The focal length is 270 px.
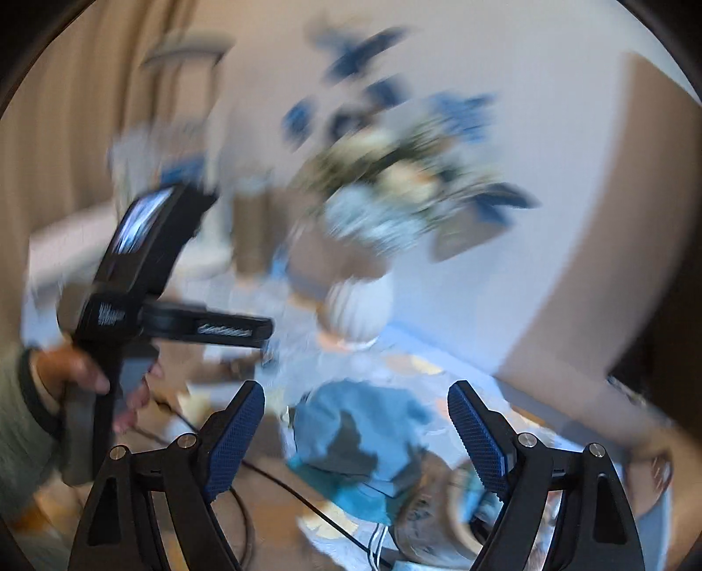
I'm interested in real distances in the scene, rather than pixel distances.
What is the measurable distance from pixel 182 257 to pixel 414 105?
0.48 m

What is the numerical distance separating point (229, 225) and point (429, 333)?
0.47 meters

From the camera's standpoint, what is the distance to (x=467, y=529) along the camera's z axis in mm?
116

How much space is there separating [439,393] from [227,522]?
0.29 metres

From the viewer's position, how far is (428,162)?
23.2cm

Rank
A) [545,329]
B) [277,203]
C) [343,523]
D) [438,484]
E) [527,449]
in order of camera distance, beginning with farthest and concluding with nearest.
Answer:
1. [277,203]
2. [545,329]
3. [343,523]
4. [438,484]
5. [527,449]

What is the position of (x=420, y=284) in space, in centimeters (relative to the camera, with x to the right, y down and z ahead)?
(9.4, -3.8, 37.4)

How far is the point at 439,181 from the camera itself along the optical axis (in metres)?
0.23

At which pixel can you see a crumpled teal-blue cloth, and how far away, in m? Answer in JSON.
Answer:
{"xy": [364, 439], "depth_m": 0.213}

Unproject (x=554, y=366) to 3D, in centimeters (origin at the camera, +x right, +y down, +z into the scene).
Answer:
(28.9, 7.8, 30.6)

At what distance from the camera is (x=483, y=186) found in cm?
25.5

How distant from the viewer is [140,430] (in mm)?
210

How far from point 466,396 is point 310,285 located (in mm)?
403

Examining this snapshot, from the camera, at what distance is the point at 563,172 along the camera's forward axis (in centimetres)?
20.2

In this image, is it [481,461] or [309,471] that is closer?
[481,461]

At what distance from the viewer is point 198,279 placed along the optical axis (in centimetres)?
42.0

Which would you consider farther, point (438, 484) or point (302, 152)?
point (302, 152)

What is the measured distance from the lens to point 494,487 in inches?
2.53
